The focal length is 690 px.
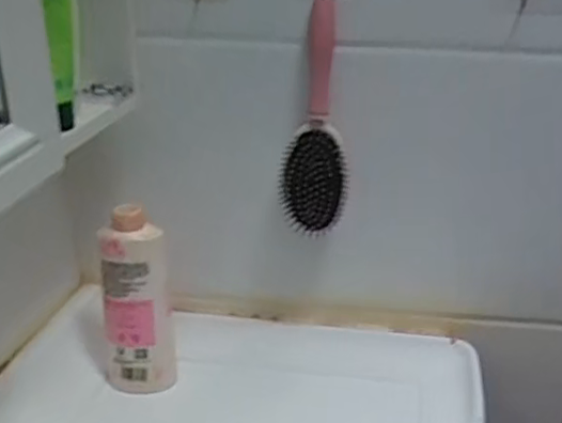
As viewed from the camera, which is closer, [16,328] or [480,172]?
[16,328]

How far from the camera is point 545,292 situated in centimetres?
94.4

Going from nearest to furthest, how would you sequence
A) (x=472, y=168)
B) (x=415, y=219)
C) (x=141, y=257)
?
(x=141, y=257) < (x=472, y=168) < (x=415, y=219)

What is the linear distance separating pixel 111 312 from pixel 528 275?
1.829ft

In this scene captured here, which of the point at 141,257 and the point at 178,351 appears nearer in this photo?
the point at 141,257

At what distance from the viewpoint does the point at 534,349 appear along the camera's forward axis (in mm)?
773

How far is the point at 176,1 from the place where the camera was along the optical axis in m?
0.685

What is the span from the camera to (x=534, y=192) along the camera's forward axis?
78.9 cm

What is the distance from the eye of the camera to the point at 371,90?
58.6cm

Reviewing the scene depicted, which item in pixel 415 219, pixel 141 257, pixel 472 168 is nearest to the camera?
pixel 141 257

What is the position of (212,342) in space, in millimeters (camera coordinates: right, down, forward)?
(-75, 143, 756)

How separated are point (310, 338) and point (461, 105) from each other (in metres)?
0.302

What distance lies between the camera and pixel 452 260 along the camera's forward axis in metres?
0.894

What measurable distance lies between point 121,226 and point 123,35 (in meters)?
0.173

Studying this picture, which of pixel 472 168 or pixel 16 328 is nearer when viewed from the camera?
pixel 16 328

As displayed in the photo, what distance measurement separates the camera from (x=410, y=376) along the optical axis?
730 millimetres

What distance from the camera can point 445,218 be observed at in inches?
32.34

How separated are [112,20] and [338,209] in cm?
27.0

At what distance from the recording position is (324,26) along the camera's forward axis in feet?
1.971

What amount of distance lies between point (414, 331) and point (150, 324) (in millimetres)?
289

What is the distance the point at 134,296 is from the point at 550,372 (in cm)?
48.4

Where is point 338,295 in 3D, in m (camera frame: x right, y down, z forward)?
(0.079, 0.116, 0.950)

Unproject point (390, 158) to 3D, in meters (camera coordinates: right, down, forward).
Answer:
(0.113, -0.055, 0.710)
